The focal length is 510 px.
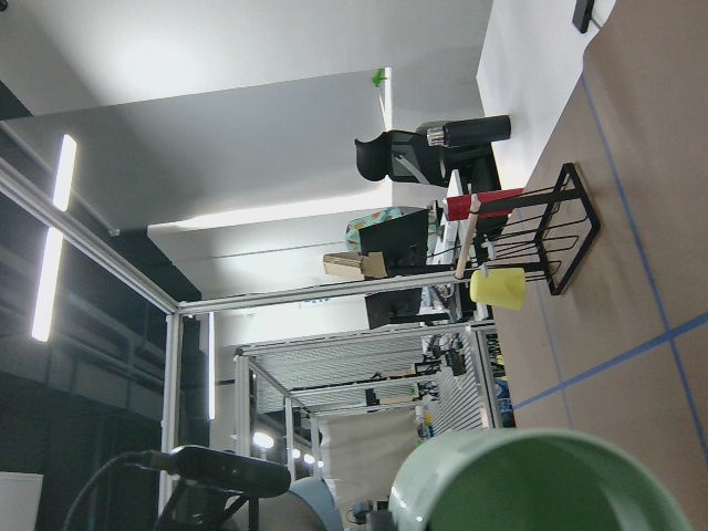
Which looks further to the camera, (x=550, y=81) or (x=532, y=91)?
(x=532, y=91)

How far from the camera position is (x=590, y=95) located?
740mm

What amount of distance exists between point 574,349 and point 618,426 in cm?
16.8

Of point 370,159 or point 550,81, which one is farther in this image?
point 370,159

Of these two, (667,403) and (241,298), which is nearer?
(667,403)

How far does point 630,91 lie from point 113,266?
1.03 metres

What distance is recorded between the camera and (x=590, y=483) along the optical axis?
19.0 centimetres

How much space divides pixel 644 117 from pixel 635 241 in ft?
0.52

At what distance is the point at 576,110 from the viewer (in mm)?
791

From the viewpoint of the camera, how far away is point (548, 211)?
3.080 feet

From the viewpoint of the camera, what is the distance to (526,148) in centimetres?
132.3

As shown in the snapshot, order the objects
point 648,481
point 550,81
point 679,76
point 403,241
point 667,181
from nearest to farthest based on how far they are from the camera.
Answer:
point 648,481 < point 679,76 < point 667,181 < point 550,81 < point 403,241

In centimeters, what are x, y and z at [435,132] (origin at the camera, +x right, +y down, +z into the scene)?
(23.3, -37.9, 147.0)

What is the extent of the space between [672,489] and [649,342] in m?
0.19

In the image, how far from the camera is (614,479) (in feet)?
0.60

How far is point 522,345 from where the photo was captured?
1226 mm

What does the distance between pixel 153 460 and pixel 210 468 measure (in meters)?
0.04

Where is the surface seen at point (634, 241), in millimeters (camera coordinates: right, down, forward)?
(368, -29, 670)

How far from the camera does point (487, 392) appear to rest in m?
1.89

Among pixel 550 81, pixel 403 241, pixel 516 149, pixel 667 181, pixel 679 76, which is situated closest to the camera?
pixel 679 76

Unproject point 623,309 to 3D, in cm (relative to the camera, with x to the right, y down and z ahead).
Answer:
(38.1, 6.4, 72.1)

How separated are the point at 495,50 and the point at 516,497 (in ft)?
4.96

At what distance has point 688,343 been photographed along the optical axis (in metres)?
0.58
